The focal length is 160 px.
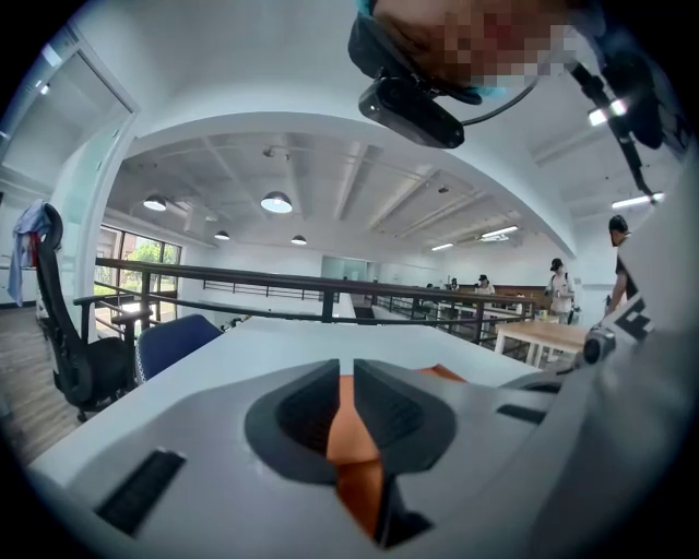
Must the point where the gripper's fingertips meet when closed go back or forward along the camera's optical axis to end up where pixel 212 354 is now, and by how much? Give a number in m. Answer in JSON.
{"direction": "forward", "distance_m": 0.218}

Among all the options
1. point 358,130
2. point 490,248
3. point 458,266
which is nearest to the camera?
point 358,130

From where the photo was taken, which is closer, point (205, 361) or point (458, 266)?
point (205, 361)

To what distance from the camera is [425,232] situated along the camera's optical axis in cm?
634.5

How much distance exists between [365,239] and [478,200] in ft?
14.698

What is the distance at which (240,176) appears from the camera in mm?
3393

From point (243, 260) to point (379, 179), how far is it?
580.9cm

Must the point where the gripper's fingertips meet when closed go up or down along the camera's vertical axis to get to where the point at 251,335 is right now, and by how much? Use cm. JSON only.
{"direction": "down", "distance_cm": 14.5}

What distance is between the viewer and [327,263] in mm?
7033

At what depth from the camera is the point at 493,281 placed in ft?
16.345

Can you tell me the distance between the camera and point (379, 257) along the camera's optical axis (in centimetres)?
710.9

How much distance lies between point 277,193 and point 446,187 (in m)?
3.103

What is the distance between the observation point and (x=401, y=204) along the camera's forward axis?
15.607ft

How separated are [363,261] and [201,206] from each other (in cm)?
618.6

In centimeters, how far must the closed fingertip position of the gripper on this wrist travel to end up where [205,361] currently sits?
40.9

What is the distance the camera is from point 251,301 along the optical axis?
6077 mm

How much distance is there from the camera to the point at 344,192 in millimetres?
4382

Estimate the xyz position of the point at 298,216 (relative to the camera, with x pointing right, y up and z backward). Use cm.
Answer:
(-202.7, 256.1, -630.8)

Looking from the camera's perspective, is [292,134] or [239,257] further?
[239,257]

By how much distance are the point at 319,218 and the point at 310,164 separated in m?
3.121

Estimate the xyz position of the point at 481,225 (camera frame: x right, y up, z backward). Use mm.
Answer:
(4621, 1886, -4673)

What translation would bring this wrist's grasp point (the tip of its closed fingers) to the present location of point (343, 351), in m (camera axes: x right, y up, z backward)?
(-0.025, -0.190, -0.421)

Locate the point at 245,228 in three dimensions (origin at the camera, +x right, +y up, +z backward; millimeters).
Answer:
(-4164, 2050, -5851)

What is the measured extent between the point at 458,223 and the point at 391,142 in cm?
526.6

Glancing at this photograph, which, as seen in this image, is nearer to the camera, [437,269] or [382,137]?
[382,137]

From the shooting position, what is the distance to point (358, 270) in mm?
7358

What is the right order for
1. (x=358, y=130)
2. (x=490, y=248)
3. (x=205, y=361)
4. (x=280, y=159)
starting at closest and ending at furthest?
1. (x=205, y=361)
2. (x=358, y=130)
3. (x=280, y=159)
4. (x=490, y=248)
